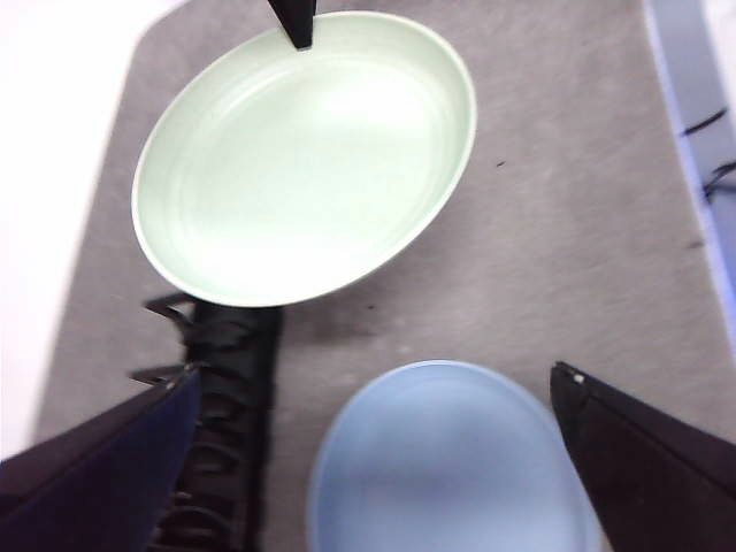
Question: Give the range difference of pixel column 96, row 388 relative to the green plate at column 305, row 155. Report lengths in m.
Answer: 0.311m

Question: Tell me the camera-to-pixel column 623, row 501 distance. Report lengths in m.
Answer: 0.079m

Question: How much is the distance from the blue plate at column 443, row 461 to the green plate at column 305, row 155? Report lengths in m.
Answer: 0.229m

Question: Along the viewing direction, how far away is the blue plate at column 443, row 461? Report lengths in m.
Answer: 0.368m

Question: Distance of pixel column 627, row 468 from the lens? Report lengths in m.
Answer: 0.081m

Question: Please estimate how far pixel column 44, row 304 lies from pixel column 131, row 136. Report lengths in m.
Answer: 0.284m

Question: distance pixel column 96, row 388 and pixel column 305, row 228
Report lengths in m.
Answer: 0.478m

